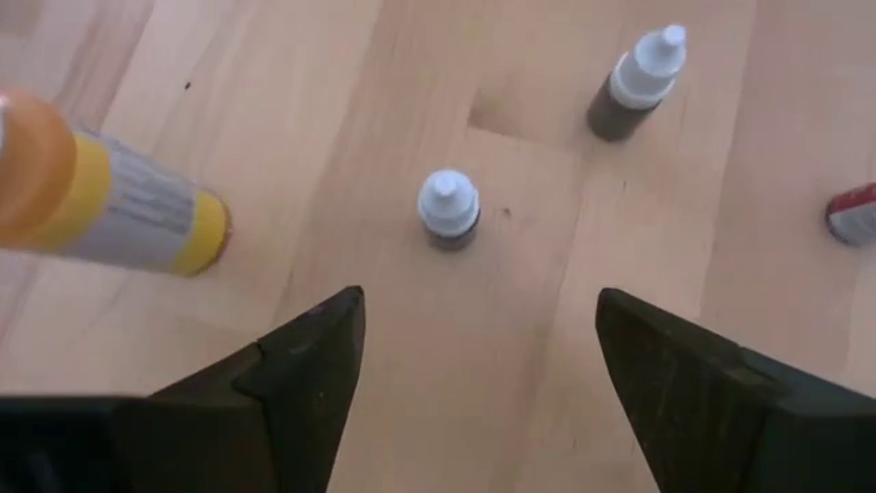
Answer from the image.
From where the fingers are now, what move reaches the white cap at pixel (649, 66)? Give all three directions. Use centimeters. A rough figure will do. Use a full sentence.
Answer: Your fingertips get to the white cap at pixel (649, 66) if you move the hand 5 centimeters right, 6 centimeters up and 4 centimeters forward.
